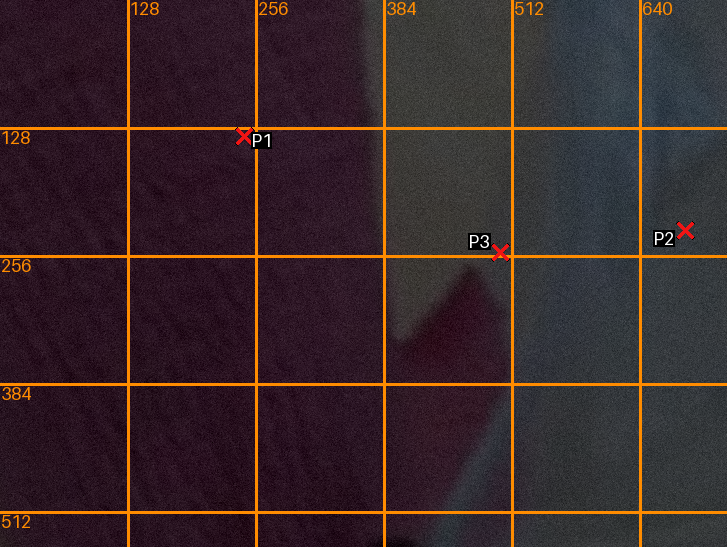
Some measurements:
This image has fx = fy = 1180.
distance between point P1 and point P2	18.3 centimeters
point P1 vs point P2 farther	point P2
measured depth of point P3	26.3 centimeters
